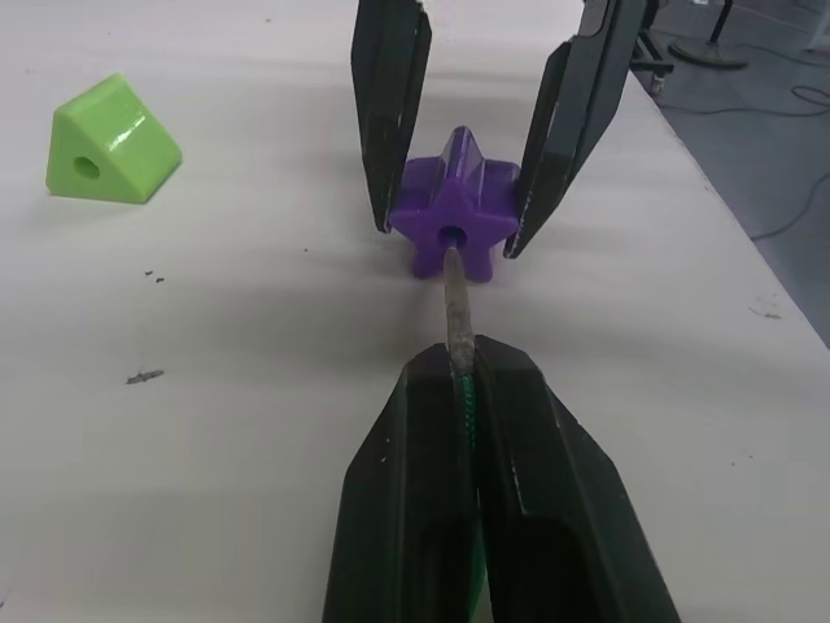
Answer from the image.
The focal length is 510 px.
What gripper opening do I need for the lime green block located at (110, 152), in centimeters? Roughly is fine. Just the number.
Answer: 4
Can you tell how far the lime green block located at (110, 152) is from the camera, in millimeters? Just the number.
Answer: 152
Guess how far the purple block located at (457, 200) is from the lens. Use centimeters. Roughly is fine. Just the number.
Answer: 12
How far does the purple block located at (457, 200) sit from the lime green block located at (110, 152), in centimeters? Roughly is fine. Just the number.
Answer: 11
